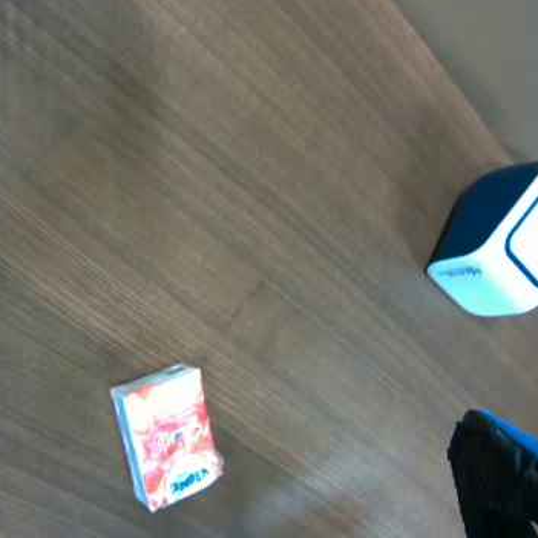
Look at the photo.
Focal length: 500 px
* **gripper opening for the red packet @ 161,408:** 5 cm.
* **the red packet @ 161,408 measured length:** 8 cm.
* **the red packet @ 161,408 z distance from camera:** 29 cm.
